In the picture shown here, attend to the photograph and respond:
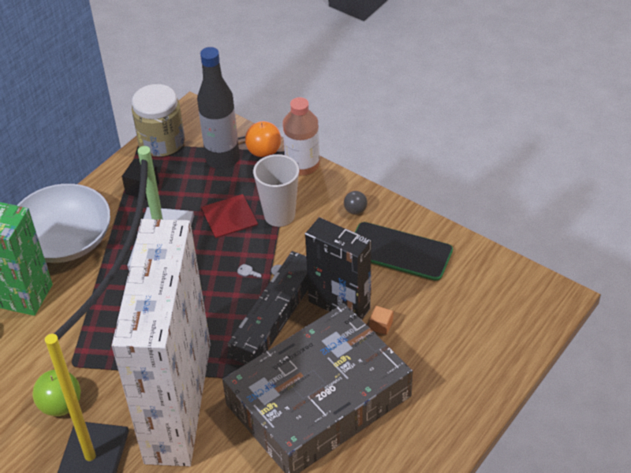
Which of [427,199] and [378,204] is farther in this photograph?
[427,199]

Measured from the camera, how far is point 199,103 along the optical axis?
1.890m

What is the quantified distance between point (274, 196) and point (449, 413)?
447 millimetres

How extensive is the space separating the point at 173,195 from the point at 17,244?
13.31 inches

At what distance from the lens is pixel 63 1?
2.109 meters

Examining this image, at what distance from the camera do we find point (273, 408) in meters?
1.576

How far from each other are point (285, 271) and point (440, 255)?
253 millimetres

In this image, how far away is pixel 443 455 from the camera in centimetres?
159.4

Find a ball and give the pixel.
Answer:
[355,202]

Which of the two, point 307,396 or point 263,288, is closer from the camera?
point 307,396

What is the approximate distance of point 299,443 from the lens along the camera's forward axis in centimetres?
153.8

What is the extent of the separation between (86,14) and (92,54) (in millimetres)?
93

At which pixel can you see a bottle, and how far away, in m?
[302,136], 1.901 m

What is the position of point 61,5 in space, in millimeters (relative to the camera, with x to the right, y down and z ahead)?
(-466, -424, 2111)

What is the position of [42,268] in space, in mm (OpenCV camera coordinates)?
(-421, 49, 1776)

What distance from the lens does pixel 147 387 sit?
57.22 inches

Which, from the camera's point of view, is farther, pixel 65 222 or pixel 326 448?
pixel 65 222

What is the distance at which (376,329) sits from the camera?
5.692 feet

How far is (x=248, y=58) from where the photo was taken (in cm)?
350.8
